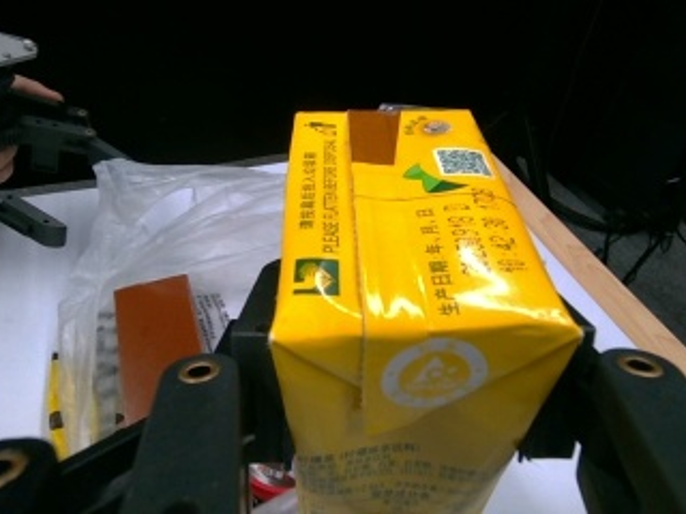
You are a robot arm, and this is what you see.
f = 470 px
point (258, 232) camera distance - 12.7 inches.
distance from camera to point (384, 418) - 3.0 inches.
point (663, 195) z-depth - 57.9 inches.
